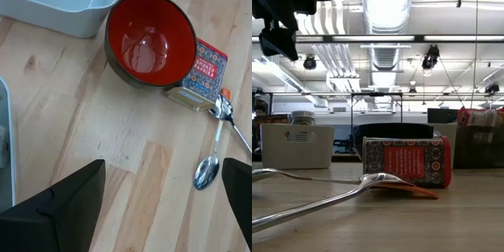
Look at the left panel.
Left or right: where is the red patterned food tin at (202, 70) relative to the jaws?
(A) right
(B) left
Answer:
(A)
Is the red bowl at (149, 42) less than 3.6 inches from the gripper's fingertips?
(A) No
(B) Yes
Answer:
(A)
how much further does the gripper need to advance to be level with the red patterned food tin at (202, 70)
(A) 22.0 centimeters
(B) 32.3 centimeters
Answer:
(A)
